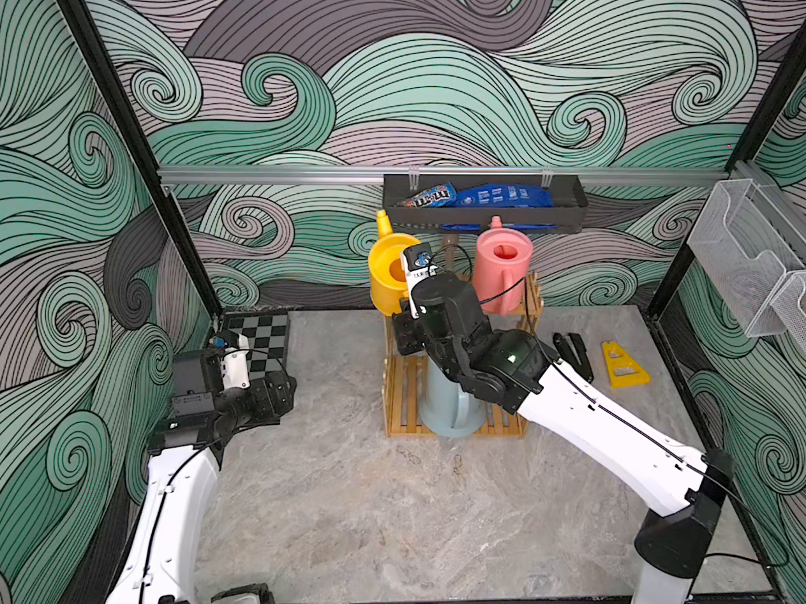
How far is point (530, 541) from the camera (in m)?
0.851
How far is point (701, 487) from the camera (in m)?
0.440
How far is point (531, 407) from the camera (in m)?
0.490
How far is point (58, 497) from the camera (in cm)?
72.9
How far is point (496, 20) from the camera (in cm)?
77.8
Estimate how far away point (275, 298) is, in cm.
126.1
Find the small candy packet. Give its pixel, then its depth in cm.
(440, 196), 93.4 cm
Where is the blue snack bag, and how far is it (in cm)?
(485, 196), 94.3 cm
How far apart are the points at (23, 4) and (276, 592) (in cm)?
98.6
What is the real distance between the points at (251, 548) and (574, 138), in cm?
100.7
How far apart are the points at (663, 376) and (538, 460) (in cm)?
40.1
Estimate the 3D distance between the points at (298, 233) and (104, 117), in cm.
41.7
